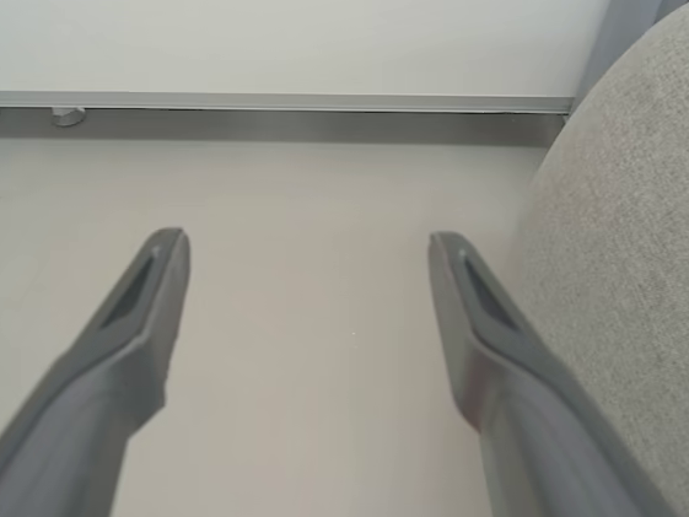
Can you tell how far the surface at (372, 150) is from the camera? Close to 59.7 centimeters.
Can you tell how far the surface at (41, 186) is from the camera? Close to 55.5 centimeters.
Can you tell how far the surface at (63, 194) is from the camera? Close to 54.7 centimeters.
Can you tell how far the surface at (292, 399) is from the camera? Close to 43.6 centimeters.
